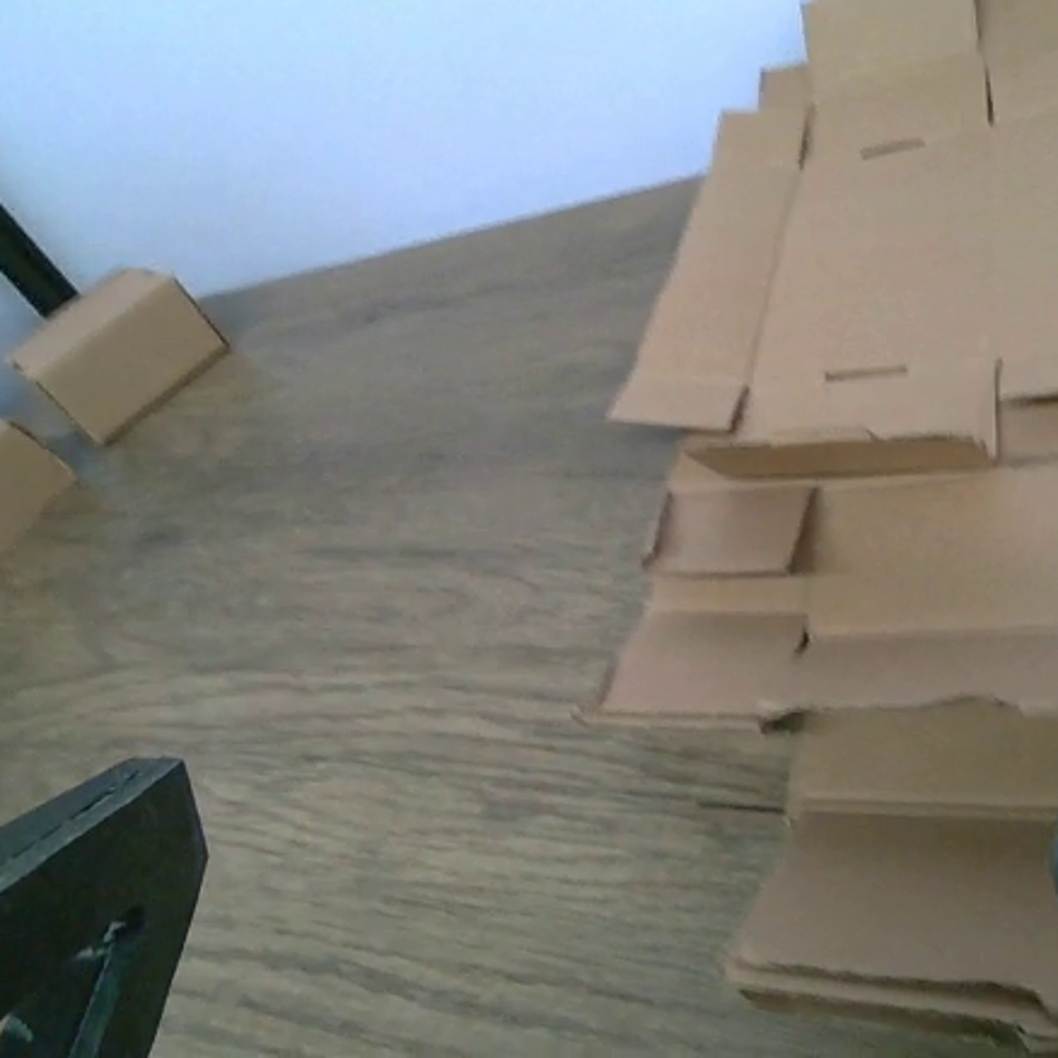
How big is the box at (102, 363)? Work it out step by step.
Physical size ≈ 10.9 cm
Opposite edges: (55, 402), (186, 295)
Size in pixels = sqrt((186 - 55)^2 + (402 - 295)^2) = 169 px
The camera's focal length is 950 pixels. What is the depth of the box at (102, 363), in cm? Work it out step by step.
Depth = focal length * physical size / size in pixels = 950 * 10.9 / 169 = 61.3 cm
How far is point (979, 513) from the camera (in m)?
0.290
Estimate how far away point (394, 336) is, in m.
0.577
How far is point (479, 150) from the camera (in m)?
0.643
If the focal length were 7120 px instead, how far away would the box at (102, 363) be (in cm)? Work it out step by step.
Depth = focal length * physical size / size in pixels = 7120 * 10.9 / 169 = 459.2 cm
